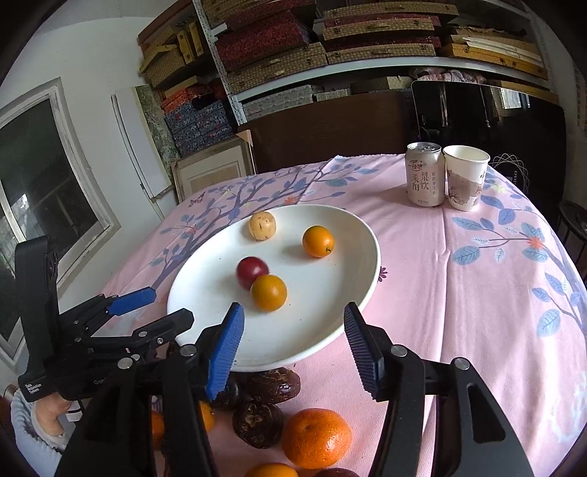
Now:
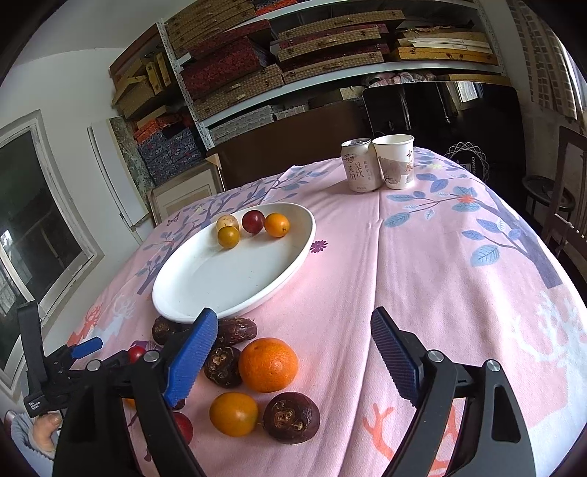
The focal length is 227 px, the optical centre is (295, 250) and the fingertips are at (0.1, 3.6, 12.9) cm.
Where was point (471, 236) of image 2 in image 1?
[540, 296]
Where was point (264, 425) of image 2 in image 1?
out of view
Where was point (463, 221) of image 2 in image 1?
[534, 273]
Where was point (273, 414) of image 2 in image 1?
out of view
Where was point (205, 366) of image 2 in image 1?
[235, 424]
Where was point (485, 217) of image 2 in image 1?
[552, 271]
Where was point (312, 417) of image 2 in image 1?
out of view
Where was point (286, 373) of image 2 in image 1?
[340, 455]
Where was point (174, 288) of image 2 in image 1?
[195, 298]
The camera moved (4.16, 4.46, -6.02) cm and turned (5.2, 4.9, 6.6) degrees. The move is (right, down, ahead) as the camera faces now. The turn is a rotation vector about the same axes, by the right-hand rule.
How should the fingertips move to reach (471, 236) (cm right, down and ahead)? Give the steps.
Same point in image 1: (540, 296)
Lens distortion: too large to triangulate
Depth: about 19.6 cm
Right of the camera: about 19.8 cm
Down from the camera: about -1.6 cm
Offset = (right, down, depth) - fingertips = (19.8, -1.6, 19.6) - (0.1, 3.6, 12.9) = (19.7, -5.2, 6.7) cm
If I closed now, would that point be between the fingertips? no
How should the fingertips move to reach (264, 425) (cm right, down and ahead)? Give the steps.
Same point in image 1: out of view, so can't triangulate
Depth: about 12.3 cm
Right of the camera: about -2.1 cm
Down from the camera: about 12.2 cm
Offset = (right, down, depth) - fingertips = (-2.1, 12.2, 12.3) - (0.1, 3.6, 12.9) = (-2.2, 8.6, -0.6) cm
If I closed now, would that point be between the fingertips? no
